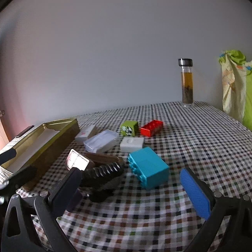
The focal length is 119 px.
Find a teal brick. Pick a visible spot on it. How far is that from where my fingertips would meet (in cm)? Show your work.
Where the fingertips would meet: at (131, 166), depth: about 12.9 cm
Teal brick: at (148, 168), depth: about 16.4 cm
Ahead = object depth - fingertip depth = 16.4 - 12.9 = 3.5 cm
Right of the fingertips: about 2.5 cm
Down from the fingertips: about 1.3 cm
Distance = sqrt(ahead^2 + right^2 + down^2) = sqrt(3.5^2 + 2.5^2 + 1.3^2) = 4.5 cm
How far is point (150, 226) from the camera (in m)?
0.109
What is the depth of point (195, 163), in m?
0.188
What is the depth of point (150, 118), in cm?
41.0
